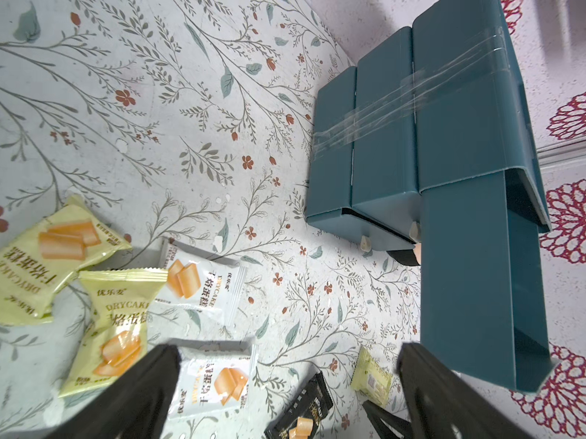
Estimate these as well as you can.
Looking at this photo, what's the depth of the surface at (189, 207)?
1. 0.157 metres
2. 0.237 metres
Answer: 2. 0.237 metres
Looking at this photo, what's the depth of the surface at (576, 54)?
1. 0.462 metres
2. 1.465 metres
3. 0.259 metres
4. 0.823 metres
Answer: 1. 0.462 metres
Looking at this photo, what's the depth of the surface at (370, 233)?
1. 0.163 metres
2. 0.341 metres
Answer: 2. 0.341 metres
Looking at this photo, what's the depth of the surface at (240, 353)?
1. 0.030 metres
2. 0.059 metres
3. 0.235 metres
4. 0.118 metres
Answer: 3. 0.235 metres
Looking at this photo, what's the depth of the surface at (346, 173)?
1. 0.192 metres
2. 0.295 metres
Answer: 2. 0.295 metres
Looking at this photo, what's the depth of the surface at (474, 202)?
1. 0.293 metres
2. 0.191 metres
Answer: 2. 0.191 metres
